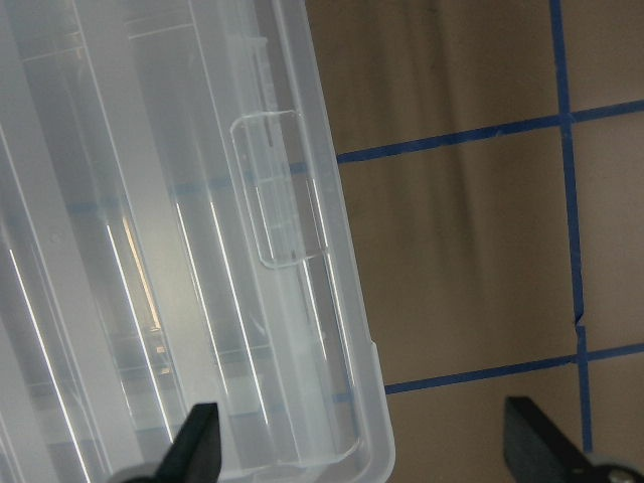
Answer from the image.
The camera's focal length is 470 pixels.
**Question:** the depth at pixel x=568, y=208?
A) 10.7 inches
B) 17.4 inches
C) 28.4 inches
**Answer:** B) 17.4 inches

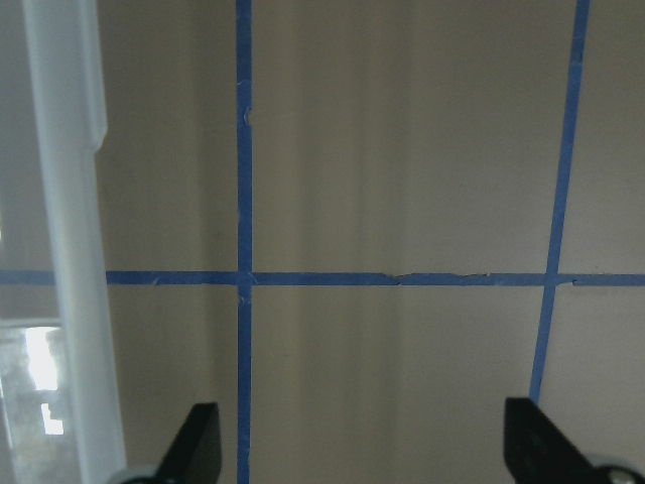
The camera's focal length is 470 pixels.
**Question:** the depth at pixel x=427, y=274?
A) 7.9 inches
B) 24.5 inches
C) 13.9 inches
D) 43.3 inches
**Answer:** C) 13.9 inches

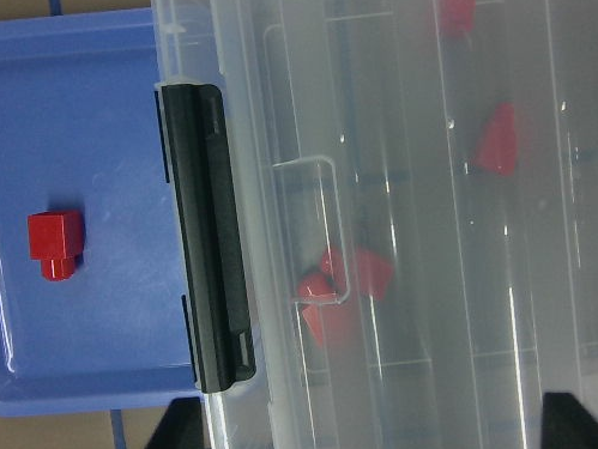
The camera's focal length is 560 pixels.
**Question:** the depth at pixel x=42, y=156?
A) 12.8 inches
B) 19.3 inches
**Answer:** B) 19.3 inches

